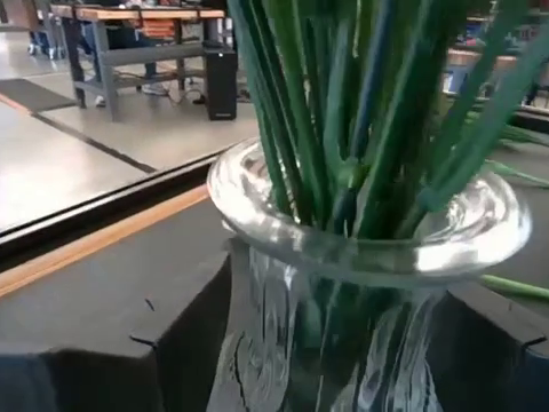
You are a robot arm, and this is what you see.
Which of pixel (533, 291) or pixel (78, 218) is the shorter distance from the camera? Between pixel (533, 291) and pixel (78, 218), the one that comes first in depth is pixel (533, 291).
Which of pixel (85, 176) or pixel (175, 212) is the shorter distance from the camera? Between pixel (85, 176) and pixel (175, 212), the one that comes first in depth is pixel (175, 212).
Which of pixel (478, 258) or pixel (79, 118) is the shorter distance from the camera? Between pixel (478, 258) and pixel (79, 118), the one that comes first in depth is pixel (478, 258).
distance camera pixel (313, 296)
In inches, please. Relative to the camera, pixel (313, 296) sits at a depth of 3.4 inches.
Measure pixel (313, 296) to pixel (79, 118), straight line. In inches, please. The real-world distance between pixel (313, 296) and pixel (79, 118) is approximately 127.2 inches.
